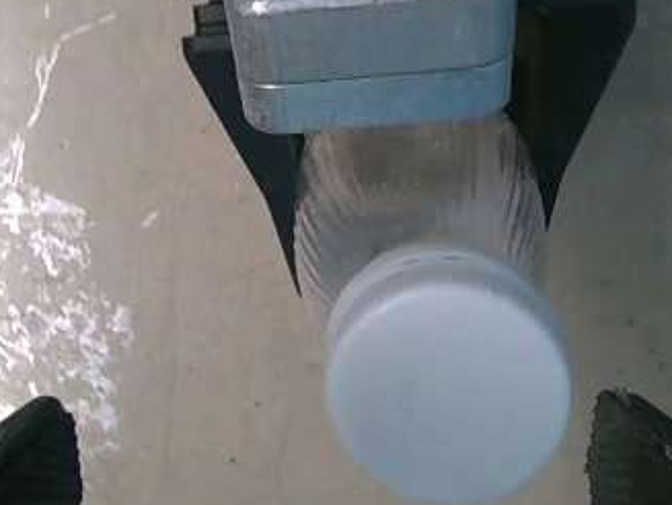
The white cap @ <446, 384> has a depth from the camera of 12.8 cm.
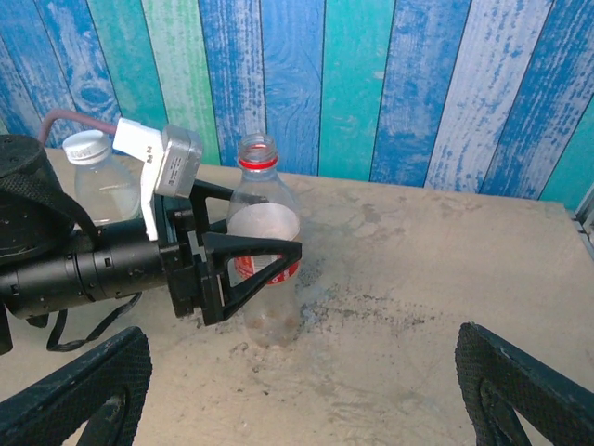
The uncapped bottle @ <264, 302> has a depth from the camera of 35.4 cm.
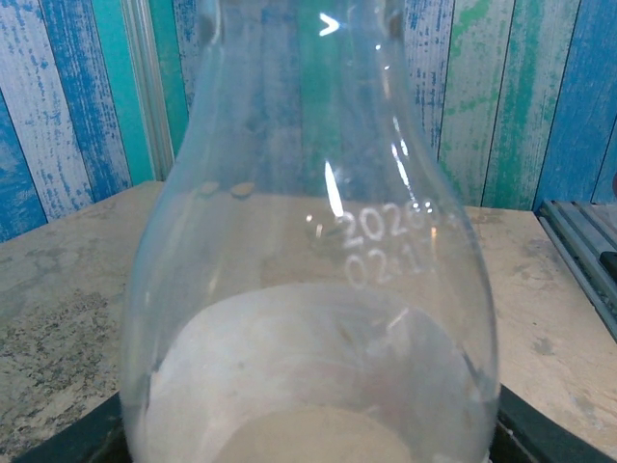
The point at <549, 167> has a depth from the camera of 60.1 cm.
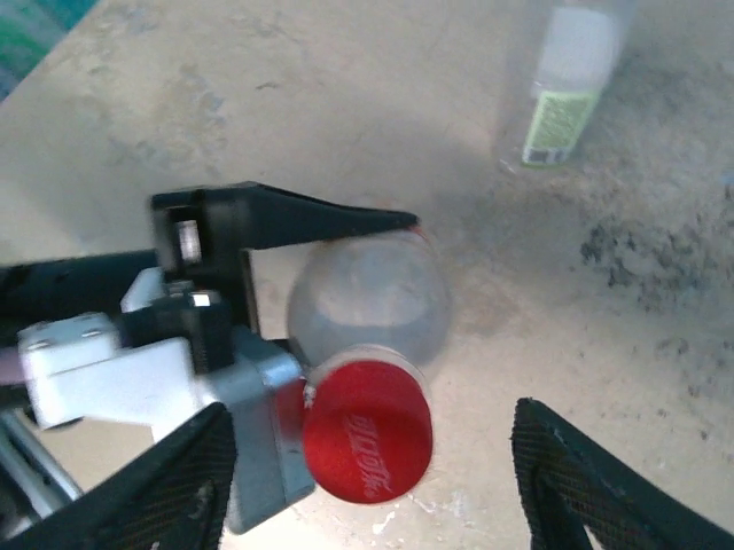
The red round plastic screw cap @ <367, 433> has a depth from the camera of 9.6 cm.
